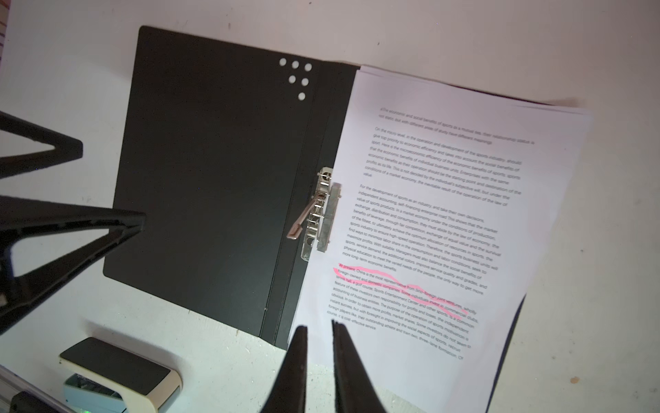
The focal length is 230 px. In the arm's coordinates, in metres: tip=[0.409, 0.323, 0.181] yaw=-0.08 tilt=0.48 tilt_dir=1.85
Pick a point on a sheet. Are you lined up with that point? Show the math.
Sheet: pixel (454, 164)
Where the gripper would land: (343, 250)
Offset right in the image ≈ 0.114 m
Offset up in the image ≈ 0.087 m
Image right, in the arm's axes = (cos(yaw), sin(yaw)) = (cos(-0.08), sin(-0.08)) = (0.997, -0.080)
Image up, in the arm's axes = (-sin(yaw), cos(yaw)) = (0.080, 0.997)
Move = offset right × image right + offset up × image up = 0.114 × (0.997, -0.080) + 0.087 × (0.080, 0.997) = (0.121, 0.078) m
Goal = tip + move = (0.409, 0.323) + (0.121, 0.078) = (0.530, 0.401) m
Length of the move = √(0.121² + 0.078²) = 0.144 m
Lined up (within 0.02 m)? 0.144 ≥ 0.02, so no
